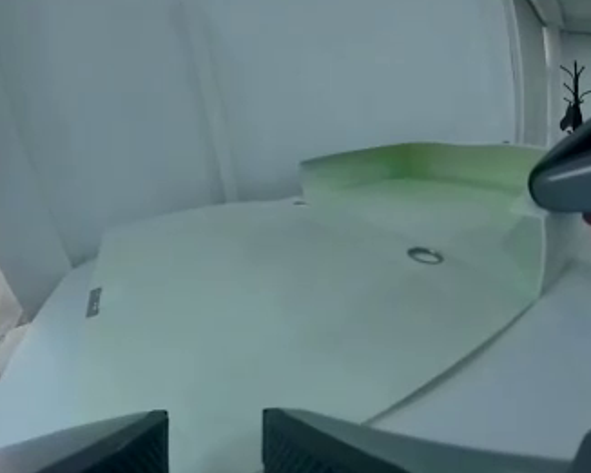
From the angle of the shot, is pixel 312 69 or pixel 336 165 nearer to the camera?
pixel 336 165

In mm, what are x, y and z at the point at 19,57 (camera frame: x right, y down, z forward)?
(-320, -251, 203)

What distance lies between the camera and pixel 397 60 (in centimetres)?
65.2

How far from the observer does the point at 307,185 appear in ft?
1.375

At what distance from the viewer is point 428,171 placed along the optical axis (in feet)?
1.478

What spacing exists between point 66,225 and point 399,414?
0.416 meters

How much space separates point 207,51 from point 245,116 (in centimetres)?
11.8

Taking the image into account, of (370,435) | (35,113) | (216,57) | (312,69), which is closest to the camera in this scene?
(370,435)

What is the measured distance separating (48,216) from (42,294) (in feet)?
0.376

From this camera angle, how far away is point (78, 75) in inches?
10.32

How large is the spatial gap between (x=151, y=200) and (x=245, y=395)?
33.5 cm

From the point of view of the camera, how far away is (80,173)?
29.1 cm

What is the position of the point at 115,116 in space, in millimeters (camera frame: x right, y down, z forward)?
(-232, -174, 306)

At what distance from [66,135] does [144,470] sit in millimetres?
391

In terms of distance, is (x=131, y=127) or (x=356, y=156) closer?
(x=131, y=127)

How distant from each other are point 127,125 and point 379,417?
0.416 meters

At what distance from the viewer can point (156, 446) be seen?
0.065 m

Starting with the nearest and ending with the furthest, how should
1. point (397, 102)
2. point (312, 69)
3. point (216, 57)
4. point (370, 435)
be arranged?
point (370, 435), point (216, 57), point (312, 69), point (397, 102)

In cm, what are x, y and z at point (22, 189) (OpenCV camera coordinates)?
(-32.8, -7.3, 23.0)

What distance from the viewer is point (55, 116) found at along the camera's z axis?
25.4 centimetres

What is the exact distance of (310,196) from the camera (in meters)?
0.420

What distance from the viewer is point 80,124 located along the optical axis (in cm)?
27.8

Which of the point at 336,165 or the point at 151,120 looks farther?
the point at 336,165
